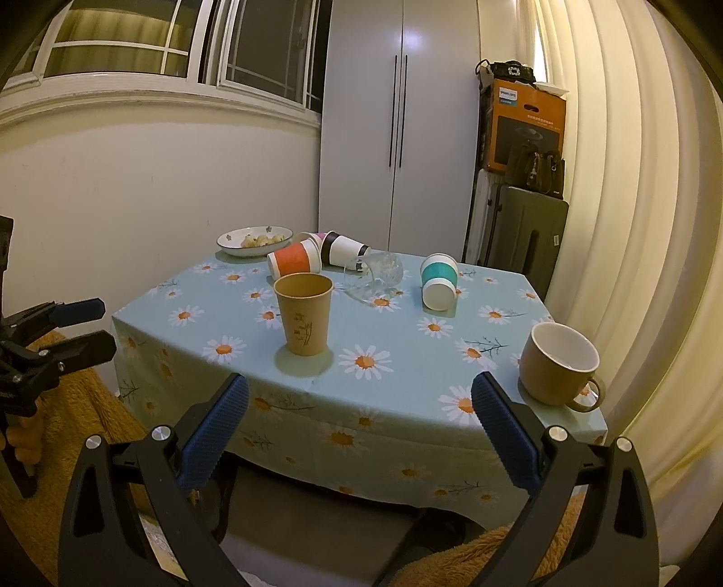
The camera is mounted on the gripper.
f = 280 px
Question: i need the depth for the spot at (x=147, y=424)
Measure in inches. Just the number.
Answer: 16.1

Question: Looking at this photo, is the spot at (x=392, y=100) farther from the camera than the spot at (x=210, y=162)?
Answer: yes

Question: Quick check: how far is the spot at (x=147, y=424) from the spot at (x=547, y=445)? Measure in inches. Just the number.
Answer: 25.4

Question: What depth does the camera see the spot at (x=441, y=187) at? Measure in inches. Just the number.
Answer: 62.5

